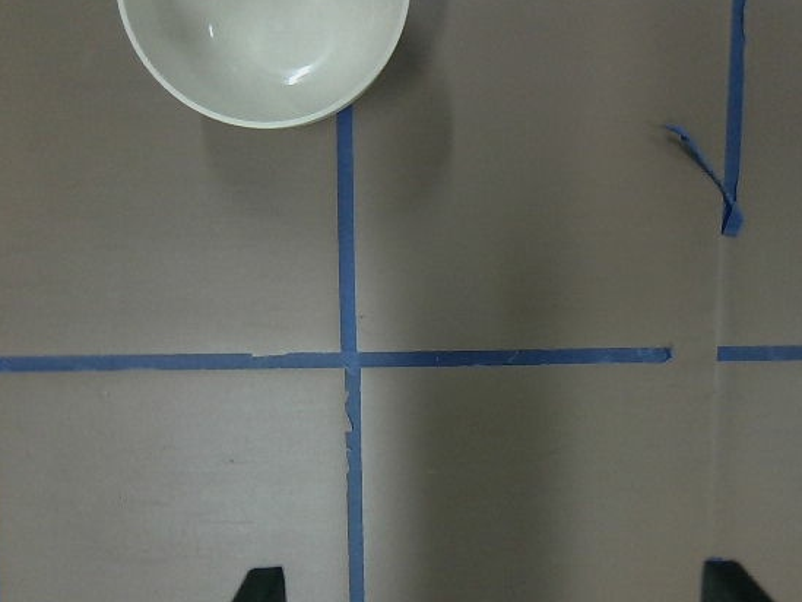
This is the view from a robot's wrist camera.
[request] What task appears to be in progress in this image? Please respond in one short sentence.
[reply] The task is not evident, as the gripper is open and is not holding anything.
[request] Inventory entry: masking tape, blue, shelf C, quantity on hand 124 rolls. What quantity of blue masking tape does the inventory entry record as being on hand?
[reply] 124 rolls
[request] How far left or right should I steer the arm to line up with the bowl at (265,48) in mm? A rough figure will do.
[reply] left: 120 millimeters
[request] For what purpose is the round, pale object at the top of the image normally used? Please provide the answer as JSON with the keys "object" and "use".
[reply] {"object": "bowl", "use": "holding or serving food"}
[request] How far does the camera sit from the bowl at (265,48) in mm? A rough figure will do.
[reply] 417 millimeters
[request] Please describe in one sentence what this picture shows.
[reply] The picture shows a brownish-grey surface marked with strips of blue tape, with a pale, glossy bowl partly visible at the top and two dark gripper tips at the bottom edge.
